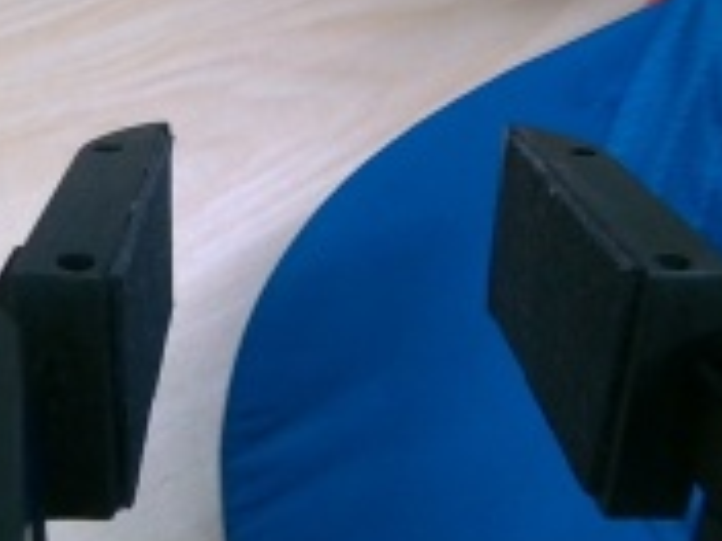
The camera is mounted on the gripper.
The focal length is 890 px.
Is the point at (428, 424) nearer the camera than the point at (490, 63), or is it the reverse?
The point at (428, 424).
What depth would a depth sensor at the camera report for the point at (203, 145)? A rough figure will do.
Approx. 196 mm.
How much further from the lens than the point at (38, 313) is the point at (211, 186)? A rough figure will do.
Approx. 114 mm.
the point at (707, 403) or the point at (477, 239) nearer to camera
The point at (707, 403).
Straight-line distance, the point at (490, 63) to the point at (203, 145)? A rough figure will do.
Approx. 73 mm.
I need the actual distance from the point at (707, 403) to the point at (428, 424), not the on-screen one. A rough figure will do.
Approx. 74 mm.
